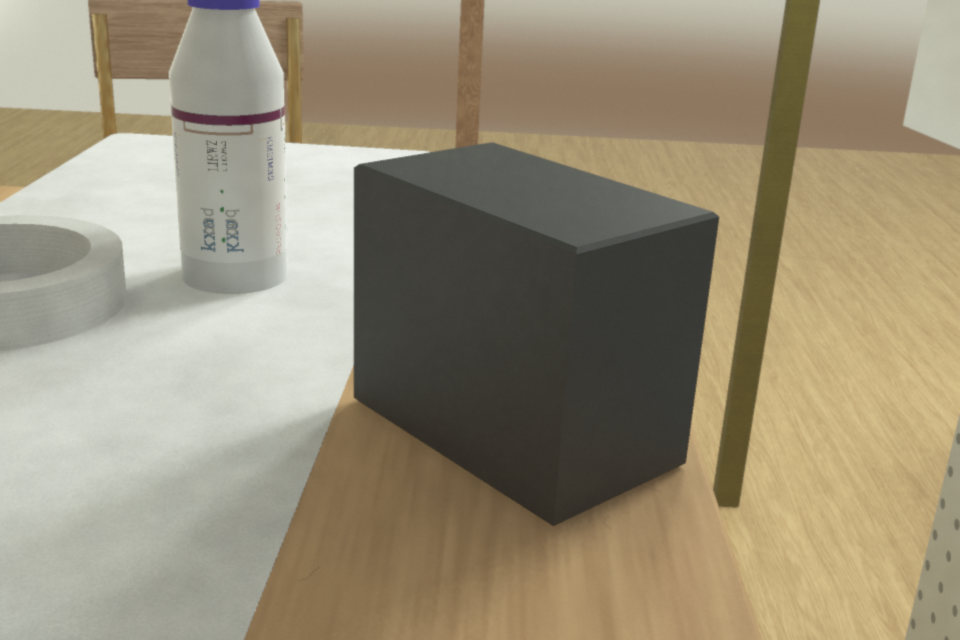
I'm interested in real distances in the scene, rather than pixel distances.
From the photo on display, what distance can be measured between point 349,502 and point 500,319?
0.07 m

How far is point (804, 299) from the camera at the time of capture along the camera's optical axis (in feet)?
10.45

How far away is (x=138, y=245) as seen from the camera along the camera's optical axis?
21.57 inches

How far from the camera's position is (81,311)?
0.44m

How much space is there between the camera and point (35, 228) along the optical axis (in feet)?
1.63

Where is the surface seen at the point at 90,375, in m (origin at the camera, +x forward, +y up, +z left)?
(0.412, -0.021, 0.147)

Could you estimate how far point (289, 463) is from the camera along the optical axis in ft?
1.18

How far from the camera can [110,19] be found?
2.18m

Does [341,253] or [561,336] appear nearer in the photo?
[561,336]

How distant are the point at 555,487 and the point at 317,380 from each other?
12.7 cm

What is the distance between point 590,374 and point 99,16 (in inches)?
82.52

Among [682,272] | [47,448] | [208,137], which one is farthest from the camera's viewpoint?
[208,137]

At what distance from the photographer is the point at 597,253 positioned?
0.993ft

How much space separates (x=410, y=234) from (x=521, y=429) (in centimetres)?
7.3

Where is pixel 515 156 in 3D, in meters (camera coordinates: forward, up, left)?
(0.387, 0.058, -0.013)

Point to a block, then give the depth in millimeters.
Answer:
(530, 320), 318 millimeters

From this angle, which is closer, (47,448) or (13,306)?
(47,448)

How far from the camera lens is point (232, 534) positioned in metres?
0.32
